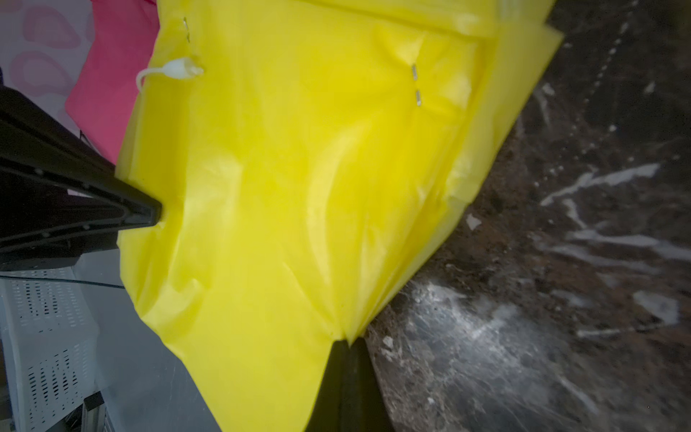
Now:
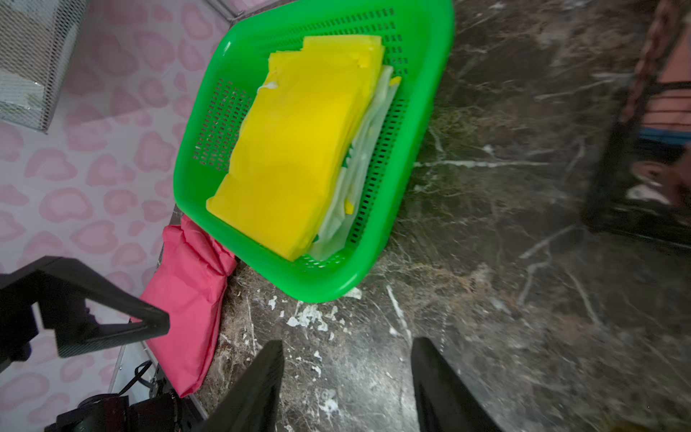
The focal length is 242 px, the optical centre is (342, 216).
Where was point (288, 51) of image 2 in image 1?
out of view
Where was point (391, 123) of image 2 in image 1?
out of view
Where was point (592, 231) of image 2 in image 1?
out of view
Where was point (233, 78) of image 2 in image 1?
out of view
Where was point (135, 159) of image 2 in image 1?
out of view
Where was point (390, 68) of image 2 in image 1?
out of view
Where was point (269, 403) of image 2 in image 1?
on the gripper
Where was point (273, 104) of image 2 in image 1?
out of view
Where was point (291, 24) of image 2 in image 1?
out of view
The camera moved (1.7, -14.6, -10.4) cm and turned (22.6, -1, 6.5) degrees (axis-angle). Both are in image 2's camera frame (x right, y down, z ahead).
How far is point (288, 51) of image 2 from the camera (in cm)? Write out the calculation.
Match in image 1: out of view, so can't triangulate
Depth ≈ 32.4 cm
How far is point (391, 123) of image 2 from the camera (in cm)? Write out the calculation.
Match in image 1: out of view, so can't triangulate
Depth ≈ 28.8 cm
